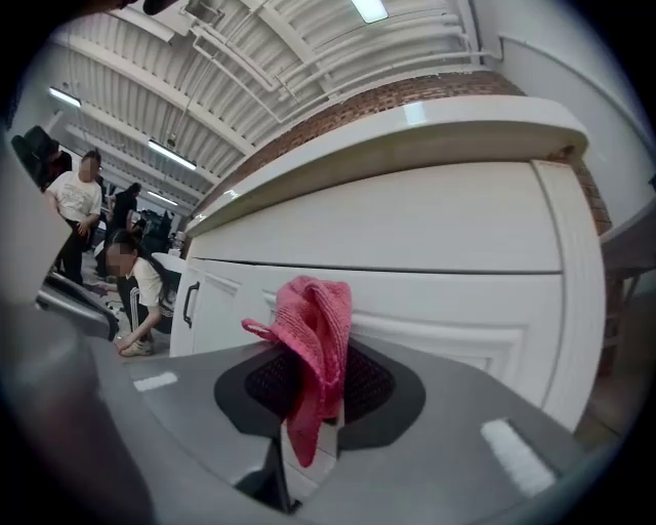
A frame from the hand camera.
(1) Can you tell how far the cabinet at (440, 267) is from the camera? (Unit: centimetres) Round it. Tell me briefly.
Solution: Looks like 9 centimetres.
(2) Depth of pixel (191, 233) from the viewer? (Unit: centimetres) Round it. Answer in a sentence.
Solution: It's 49 centimetres away.
(3) Point to the cloth.
Solution: (315, 345)
